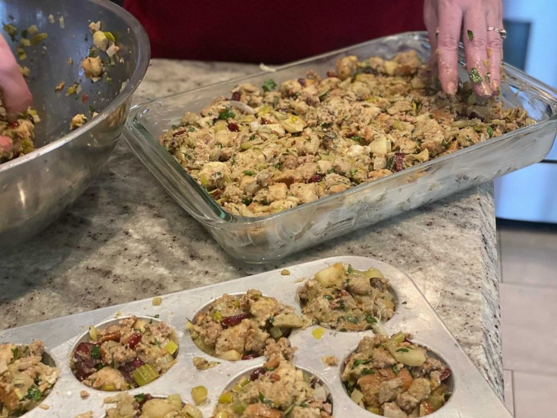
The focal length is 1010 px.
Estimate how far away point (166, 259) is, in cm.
94.1
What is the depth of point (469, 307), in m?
0.884
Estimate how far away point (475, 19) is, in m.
1.061
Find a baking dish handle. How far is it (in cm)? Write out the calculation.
Location: (170, 173)
Opposite edges: (126, 122), (217, 223)
Apparent size = sqrt((217 - 126)^2 + (223 - 122)^2) = 136 px
True size: about 13.0 cm
Depth = focal length * true size / apparent size = 1010 * 13.0 / 136 = 96.5 cm
